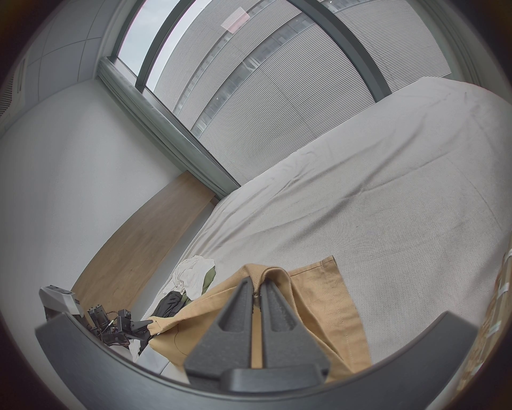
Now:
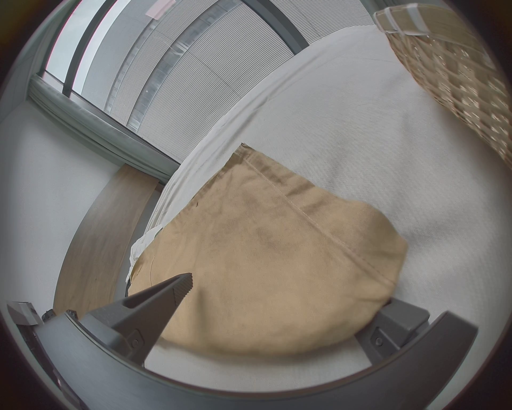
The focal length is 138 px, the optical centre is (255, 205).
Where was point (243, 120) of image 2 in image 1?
[328, 201]
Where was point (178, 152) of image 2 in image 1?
[238, 171]
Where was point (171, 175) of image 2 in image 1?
[228, 194]
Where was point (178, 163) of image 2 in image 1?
[237, 184]
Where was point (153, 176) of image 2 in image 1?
[211, 189]
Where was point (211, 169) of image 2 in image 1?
[285, 251]
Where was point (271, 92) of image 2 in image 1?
[364, 173]
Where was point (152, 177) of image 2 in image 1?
[209, 190]
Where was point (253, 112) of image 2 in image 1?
[341, 197]
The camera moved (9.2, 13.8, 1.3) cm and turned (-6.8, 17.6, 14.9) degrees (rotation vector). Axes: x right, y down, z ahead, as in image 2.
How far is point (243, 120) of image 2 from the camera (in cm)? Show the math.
Same point in image 1: (328, 201)
Lens distortion: too large to triangulate
Depth by eye ≈ 32.3 cm
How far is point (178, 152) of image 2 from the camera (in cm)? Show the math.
Same point in image 1: (238, 171)
Lens distortion: too large to triangulate
Depth by eye ≈ 111.7 cm
